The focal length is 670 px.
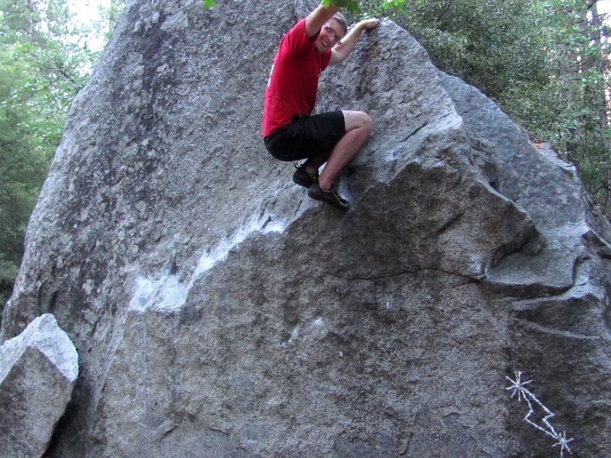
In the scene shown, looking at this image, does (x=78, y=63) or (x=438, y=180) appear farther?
(x=78, y=63)

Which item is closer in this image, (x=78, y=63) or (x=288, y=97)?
(x=288, y=97)

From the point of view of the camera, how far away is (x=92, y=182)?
484 centimetres

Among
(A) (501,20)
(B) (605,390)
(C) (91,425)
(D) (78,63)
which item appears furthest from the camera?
(D) (78,63)

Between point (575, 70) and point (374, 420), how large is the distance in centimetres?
952

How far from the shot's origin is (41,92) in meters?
11.8

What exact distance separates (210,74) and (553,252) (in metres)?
2.56

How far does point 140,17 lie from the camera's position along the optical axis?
5.05 metres

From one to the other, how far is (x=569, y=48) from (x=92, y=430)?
8.91 meters

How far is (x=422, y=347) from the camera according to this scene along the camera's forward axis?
3329 mm

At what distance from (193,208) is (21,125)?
11.9 metres

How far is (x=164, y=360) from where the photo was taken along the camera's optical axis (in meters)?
3.98

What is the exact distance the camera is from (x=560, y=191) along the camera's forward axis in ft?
11.8

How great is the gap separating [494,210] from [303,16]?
6.55 feet

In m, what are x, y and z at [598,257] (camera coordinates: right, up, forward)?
(1.47, -0.14, 3.32)

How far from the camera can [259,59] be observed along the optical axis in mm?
4447

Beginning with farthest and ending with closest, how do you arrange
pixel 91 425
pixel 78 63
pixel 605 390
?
pixel 78 63
pixel 91 425
pixel 605 390

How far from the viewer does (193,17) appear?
478 cm

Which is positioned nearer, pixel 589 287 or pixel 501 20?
pixel 589 287

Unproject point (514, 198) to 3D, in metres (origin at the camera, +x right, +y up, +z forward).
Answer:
(1.14, 0.17, 3.61)

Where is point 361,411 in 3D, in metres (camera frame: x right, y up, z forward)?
(0.29, -0.94, 3.44)

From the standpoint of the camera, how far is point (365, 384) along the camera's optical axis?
3.44 metres

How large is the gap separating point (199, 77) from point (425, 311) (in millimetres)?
2339
